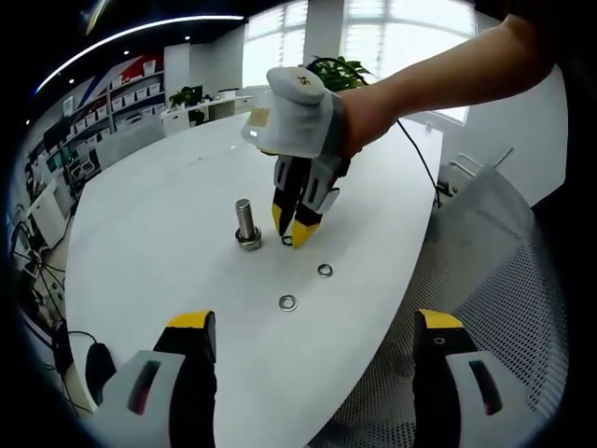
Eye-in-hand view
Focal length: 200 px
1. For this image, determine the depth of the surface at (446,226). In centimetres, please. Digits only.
29.3
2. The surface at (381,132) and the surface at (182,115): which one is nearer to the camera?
surface at (381,132)
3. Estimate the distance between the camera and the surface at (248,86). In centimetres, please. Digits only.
326.4
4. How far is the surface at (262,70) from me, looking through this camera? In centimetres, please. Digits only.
295.9
